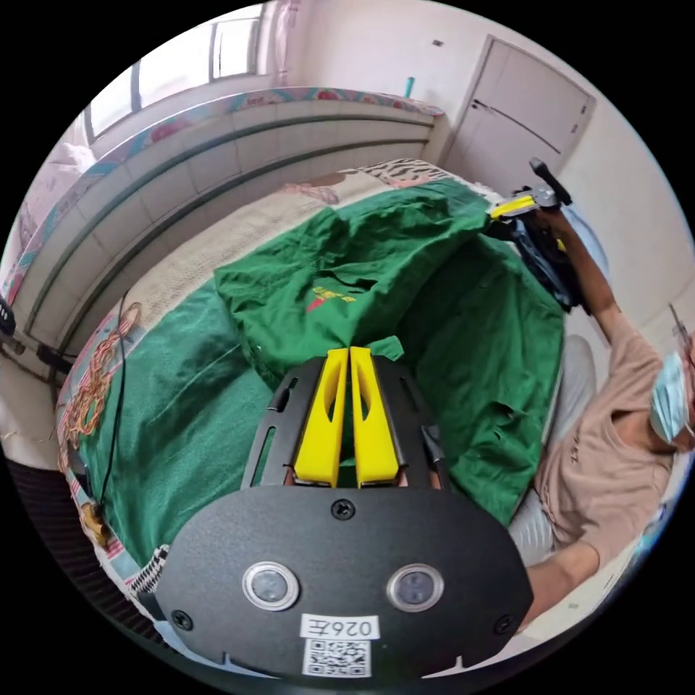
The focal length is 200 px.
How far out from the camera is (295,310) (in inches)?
14.29

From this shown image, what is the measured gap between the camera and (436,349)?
0.417m

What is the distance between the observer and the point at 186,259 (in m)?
0.442

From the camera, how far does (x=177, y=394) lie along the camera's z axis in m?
0.308

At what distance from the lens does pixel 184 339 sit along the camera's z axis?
0.339 meters

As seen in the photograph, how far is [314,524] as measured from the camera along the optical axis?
0.043 m

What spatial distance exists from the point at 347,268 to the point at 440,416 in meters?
0.372

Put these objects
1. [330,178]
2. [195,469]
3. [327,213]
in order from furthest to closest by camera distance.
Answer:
[330,178]
[327,213]
[195,469]

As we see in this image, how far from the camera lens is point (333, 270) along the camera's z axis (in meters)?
0.426

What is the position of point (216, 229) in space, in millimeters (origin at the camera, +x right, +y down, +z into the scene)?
(-434, -402, 500)

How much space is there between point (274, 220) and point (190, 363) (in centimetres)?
48.2

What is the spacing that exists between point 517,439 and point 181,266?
0.984m

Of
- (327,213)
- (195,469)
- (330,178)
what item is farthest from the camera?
(330,178)

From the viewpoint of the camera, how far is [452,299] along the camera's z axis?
1.532 feet

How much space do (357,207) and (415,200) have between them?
23.0 centimetres

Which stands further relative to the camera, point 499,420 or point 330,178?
point 330,178

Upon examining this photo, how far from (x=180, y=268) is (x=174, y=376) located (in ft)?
1.120

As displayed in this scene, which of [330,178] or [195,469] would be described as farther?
[330,178]

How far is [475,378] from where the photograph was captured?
397mm

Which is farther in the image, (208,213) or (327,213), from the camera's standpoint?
(208,213)

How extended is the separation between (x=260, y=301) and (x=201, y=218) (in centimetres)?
95.5

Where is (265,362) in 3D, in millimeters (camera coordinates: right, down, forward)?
(-135, 13, 303)

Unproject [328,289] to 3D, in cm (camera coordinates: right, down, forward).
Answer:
(-4.7, -13.5, 40.7)
